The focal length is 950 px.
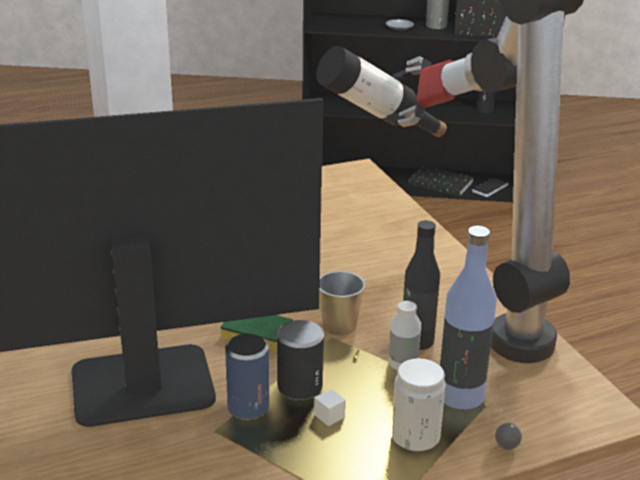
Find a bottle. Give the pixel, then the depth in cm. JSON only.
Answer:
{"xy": [370, 87], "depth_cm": 171.2}

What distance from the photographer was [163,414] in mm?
1474

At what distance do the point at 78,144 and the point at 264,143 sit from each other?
0.264m

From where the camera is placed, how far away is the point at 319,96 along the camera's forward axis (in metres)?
3.540

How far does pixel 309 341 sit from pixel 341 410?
118 millimetres

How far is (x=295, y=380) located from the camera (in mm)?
1489

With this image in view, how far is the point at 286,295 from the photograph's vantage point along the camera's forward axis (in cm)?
152.6

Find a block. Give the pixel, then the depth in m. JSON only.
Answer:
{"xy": [330, 407], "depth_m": 1.446}

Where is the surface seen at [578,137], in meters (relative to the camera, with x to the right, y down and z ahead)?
(1.095, -0.434, 4.019)

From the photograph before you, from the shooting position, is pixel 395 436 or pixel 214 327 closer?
pixel 395 436

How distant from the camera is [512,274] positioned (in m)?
1.556

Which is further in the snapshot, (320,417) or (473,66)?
(473,66)

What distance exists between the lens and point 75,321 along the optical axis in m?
1.447

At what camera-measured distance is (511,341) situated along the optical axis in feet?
5.272

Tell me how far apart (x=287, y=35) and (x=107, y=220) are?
3232 millimetres

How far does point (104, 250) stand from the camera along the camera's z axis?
1.402 m

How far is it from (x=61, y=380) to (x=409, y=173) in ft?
7.559

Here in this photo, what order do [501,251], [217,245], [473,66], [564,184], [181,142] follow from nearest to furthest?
1. [181,142]
2. [217,245]
3. [473,66]
4. [501,251]
5. [564,184]

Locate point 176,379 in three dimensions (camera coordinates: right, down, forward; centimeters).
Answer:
(-23.3, 22.7, 154.1)
